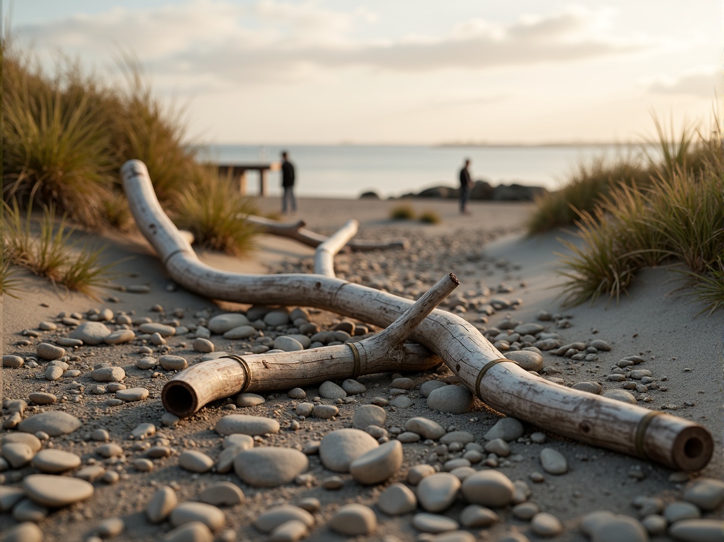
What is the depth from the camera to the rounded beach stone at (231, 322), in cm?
516.4
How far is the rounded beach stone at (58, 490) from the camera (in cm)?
248.0
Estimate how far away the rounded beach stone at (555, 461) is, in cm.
284.2
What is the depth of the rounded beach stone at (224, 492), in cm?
255.3
